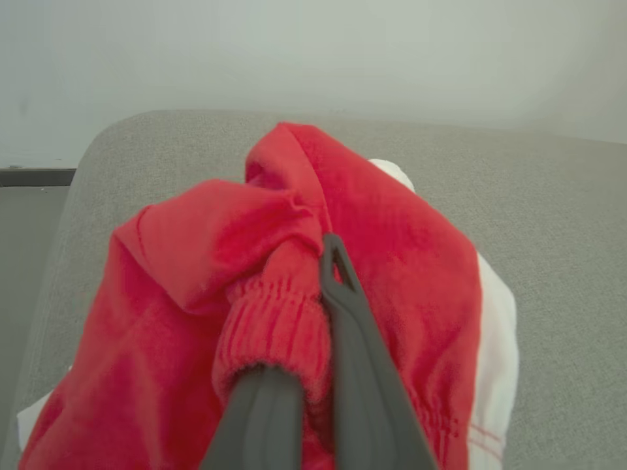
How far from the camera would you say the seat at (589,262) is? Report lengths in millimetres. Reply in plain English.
Around 339 mm.

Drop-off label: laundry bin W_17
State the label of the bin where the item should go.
The item should go in laundry bin W_17.

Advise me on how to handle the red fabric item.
Grip a fold of the cloth firmly and lift it slowly so that it doesn't snag or slip.

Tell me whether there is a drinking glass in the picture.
No, there isn't.

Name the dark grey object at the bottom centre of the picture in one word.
Gripper

